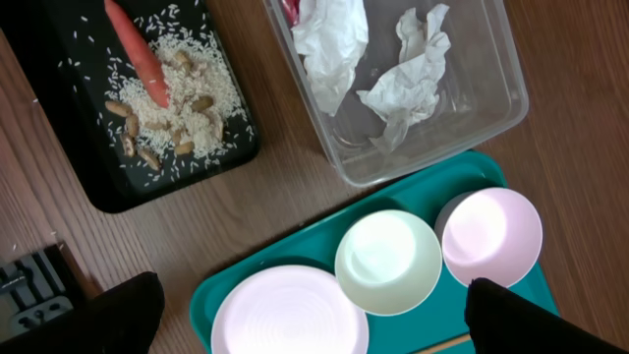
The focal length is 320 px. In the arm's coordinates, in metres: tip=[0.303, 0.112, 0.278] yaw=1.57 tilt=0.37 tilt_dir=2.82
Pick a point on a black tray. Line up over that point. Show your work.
Black tray: pixel (40, 23)
Where the gripper would land: (286, 181)
Error right in the picture ≈ -0.255 m
Error up in the picture ≈ 0.165 m
Picture right, in the arm's axes = (cos(yaw), sin(yaw)) = (cos(1.57), sin(1.57)) = (0.001, 1.000)
Picture up, in the arm's axes = (-sin(yaw), cos(yaw)) = (-1.000, 0.001)
Move = error right * picture right + error up * picture up = -0.255 * (0.001, 1.000) + 0.165 * (-1.000, 0.001) = (-0.165, -0.255) m
New position = tip + move = (0.303, 0.112) + (-0.165, -0.255) = (0.138, -0.143) m
Distance to move = sqrt((-0.165)^2 + (-0.255)^2) = 0.304 m
Lined up already (within 0.02 m)? 0.304 >= 0.02, so no
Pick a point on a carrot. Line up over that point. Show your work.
Carrot: pixel (147, 64)
Where the gripper would land: (286, 181)
Error right in the picture ≈ -0.141 m
Error up in the picture ≈ 0.122 m
Picture right, in the arm's axes = (cos(yaw), sin(yaw)) = (cos(1.57), sin(1.57)) = (0.001, 1.000)
Picture up, in the arm's axes = (-sin(yaw), cos(yaw)) = (-1.000, 0.001)
Move = error right * picture right + error up * picture up = -0.141 * (0.001, 1.000) + 0.122 * (-1.000, 0.001) = (-0.122, -0.141) m
New position = tip + move = (0.303, 0.112) + (-0.122, -0.141) = (0.181, -0.029) m
Distance to move = sqrt((-0.122)^2 + (-0.141)^2) = 0.186 m
Lined up already (within 0.02 m)? 0.186 >= 0.02, so no
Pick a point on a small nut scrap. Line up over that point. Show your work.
Small nut scrap: pixel (119, 108)
Where the gripper would land: (286, 181)
Error right in the picture ≈ -0.181 m
Error up in the picture ≈ 0.079 m
Picture right, in the arm's axes = (cos(yaw), sin(yaw)) = (cos(1.57), sin(1.57)) = (0.001, 1.000)
Picture up, in the arm's axes = (-sin(yaw), cos(yaw)) = (-1.000, 0.001)
Move = error right * picture right + error up * picture up = -0.181 * (0.001, 1.000) + 0.079 * (-1.000, 0.001) = (-0.079, -0.181) m
New position = tip + move = (0.303, 0.112) + (-0.079, -0.181) = (0.224, -0.069) m
Distance to move = sqrt((-0.079)^2 + (-0.181)^2) = 0.197 m
Lined up already (within 0.02 m)? 0.197 >= 0.02, so no
